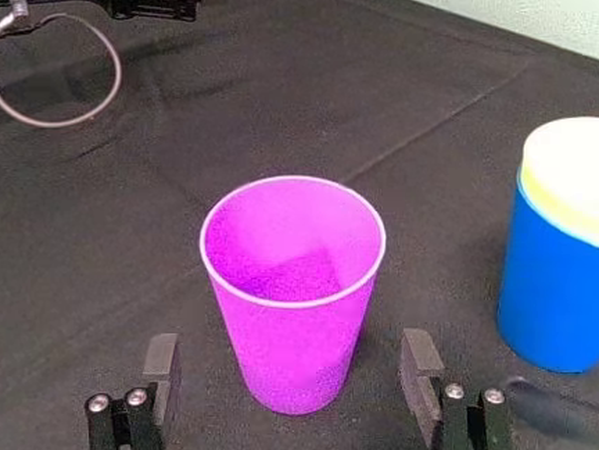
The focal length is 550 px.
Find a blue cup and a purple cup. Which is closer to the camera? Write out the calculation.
Blue cup: at (589, 263), depth ≈ 18.4 cm
Purple cup: at (291, 243), depth ≈ 23.0 cm
Comparison: 18.4 < 23.0
Closer: blue cup
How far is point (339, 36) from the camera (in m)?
0.507
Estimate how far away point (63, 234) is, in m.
0.316
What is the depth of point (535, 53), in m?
0.458
